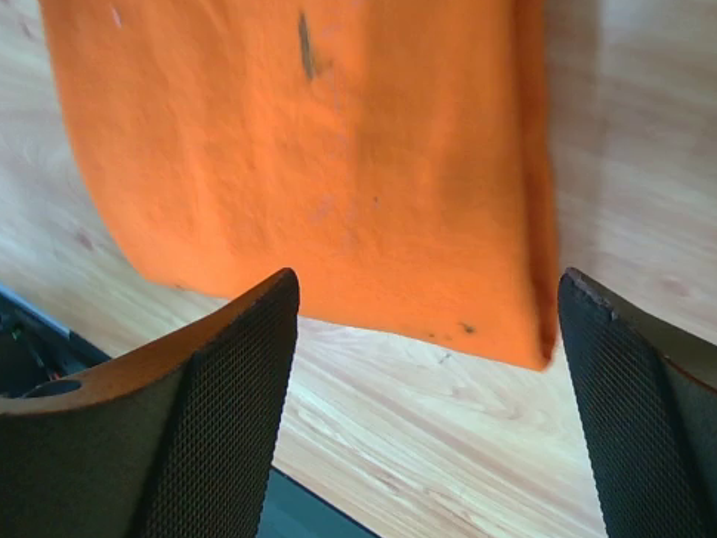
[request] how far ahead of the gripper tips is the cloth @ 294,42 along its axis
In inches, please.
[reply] 3.2
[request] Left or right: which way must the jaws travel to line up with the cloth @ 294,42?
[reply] left
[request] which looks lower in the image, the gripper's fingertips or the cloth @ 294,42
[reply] the gripper's fingertips
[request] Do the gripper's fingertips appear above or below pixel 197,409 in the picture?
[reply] above
